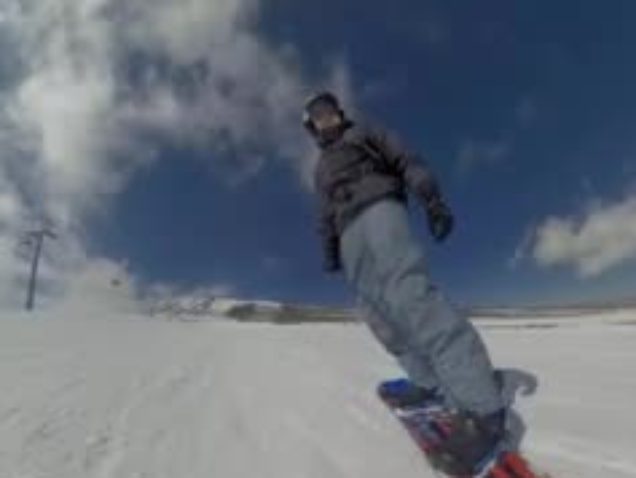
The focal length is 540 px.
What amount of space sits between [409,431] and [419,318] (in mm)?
755

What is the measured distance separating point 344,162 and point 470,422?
1649 millimetres

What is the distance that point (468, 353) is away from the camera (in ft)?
8.75

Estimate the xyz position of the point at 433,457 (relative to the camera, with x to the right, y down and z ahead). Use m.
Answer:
(0.56, 1.05, 2.45)

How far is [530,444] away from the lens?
108 inches

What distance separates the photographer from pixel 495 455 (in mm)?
2455

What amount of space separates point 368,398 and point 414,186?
1734 mm

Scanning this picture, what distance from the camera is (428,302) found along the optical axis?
9.25 ft

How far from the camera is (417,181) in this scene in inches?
130

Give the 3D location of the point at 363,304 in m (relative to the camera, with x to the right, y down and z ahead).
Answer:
(0.31, 0.45, 3.50)

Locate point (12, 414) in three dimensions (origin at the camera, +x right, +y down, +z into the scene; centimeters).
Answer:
(-191, 111, 319)

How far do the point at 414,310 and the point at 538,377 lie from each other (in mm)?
2332

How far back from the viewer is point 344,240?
126 inches

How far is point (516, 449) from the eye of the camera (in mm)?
2641

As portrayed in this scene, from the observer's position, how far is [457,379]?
8.69 ft

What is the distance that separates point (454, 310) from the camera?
277cm
